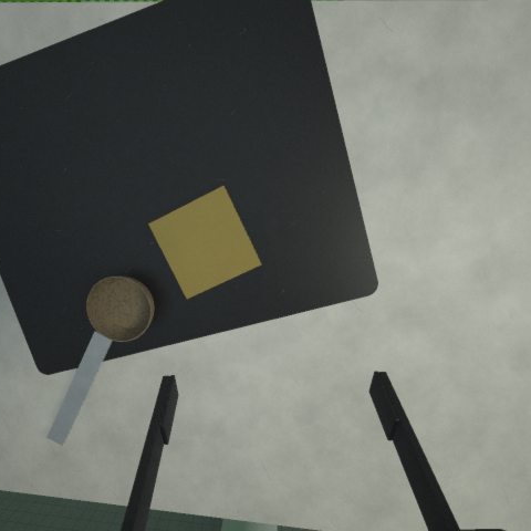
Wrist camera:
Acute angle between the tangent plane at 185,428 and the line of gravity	90 degrees
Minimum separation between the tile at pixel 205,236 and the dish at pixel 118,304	36 mm
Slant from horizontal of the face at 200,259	0 degrees
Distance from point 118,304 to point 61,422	193 mm
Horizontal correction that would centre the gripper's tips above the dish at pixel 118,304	192 mm
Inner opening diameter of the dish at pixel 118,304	79 mm
